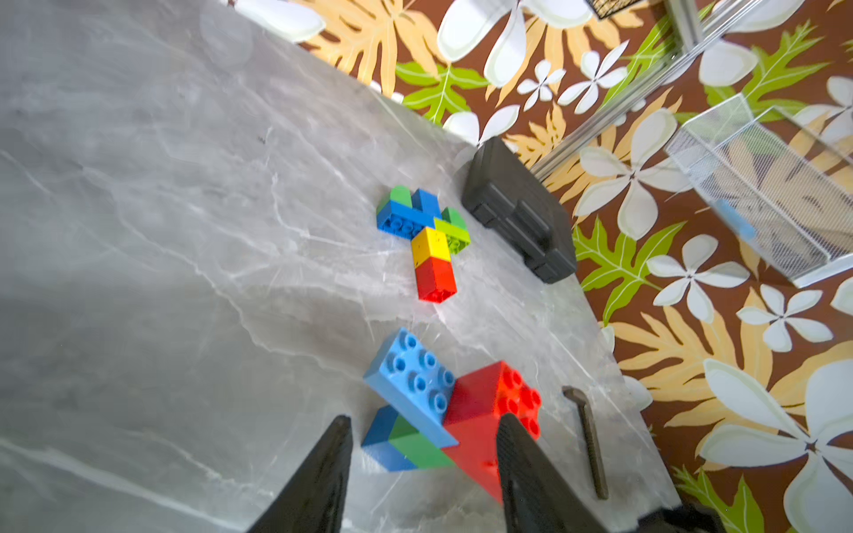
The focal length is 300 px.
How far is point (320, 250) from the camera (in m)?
0.287
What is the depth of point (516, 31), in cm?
51.6
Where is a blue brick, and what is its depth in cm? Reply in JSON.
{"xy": [407, 376], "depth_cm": 16.8}
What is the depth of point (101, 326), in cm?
17.1
